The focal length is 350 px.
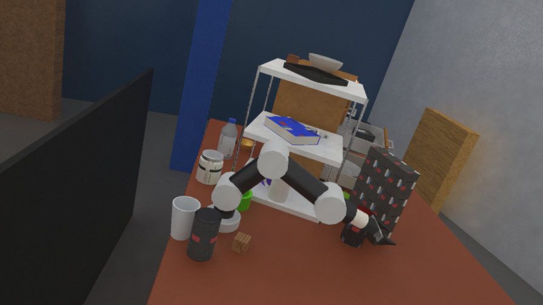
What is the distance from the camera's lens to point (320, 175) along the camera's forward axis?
1489 mm

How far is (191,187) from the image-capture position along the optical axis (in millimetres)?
1170

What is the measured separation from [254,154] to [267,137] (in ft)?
1.49

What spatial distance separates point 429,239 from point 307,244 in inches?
20.99

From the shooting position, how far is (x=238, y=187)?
3.125ft

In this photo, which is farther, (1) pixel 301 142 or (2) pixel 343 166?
(2) pixel 343 166

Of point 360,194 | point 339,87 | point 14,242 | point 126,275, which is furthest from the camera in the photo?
point 126,275

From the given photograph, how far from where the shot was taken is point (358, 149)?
1.41 meters

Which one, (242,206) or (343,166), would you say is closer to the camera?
(242,206)

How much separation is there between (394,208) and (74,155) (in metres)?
0.97

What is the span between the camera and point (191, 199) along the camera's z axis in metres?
0.93

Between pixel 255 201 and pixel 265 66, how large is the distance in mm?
452

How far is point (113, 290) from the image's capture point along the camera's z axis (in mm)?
1567

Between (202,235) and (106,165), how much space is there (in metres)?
0.71

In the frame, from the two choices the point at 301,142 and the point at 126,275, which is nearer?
the point at 301,142

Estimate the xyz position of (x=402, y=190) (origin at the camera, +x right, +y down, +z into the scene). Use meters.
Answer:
(0.404, 0.119, 1.076)

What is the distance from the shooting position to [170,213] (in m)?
2.20

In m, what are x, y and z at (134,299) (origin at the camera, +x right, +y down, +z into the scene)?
(-0.608, 0.653, 1.553)

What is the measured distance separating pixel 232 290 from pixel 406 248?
668mm

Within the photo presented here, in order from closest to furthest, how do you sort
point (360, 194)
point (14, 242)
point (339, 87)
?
point (14, 242)
point (339, 87)
point (360, 194)

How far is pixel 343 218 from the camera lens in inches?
36.26

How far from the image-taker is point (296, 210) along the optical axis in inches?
46.47

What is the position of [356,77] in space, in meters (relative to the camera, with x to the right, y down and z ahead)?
(0.393, -0.348, 1.612)
